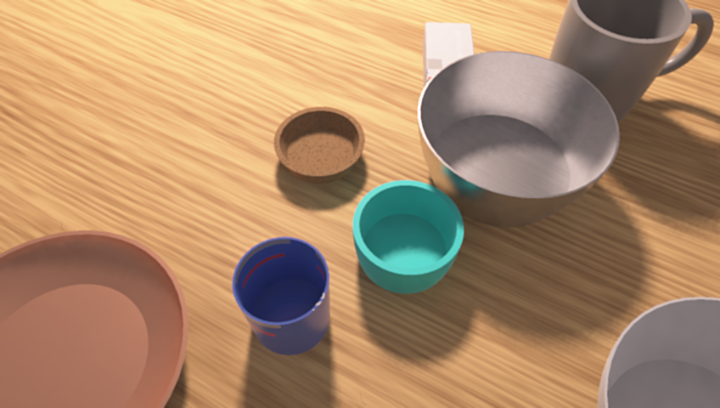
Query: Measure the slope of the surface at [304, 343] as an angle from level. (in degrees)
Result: 88
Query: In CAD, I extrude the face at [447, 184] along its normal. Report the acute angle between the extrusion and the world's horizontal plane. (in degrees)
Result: 13
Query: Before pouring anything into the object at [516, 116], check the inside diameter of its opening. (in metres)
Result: 0.119
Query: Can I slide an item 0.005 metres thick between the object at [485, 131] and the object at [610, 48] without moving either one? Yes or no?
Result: yes
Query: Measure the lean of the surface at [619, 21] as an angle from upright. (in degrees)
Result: 2
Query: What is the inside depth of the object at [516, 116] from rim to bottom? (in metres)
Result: 0.048
